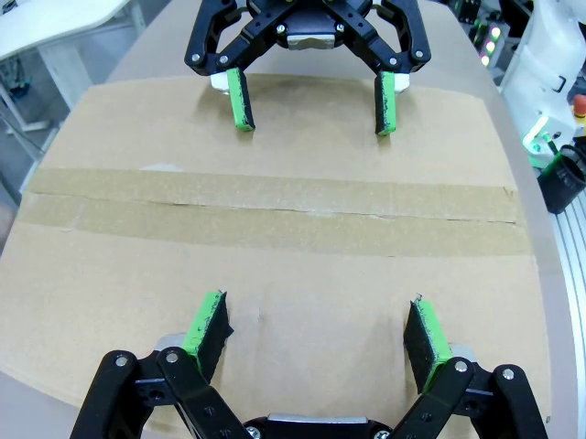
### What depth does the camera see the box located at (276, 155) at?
about 202 millimeters

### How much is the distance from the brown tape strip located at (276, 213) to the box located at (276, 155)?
about 42 millimeters

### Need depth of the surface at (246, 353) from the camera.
about 144 millimeters

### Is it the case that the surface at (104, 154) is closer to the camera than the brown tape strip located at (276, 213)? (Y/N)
N

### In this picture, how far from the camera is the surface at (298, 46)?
about 199 millimeters

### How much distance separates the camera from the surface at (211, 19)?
about 186 millimeters

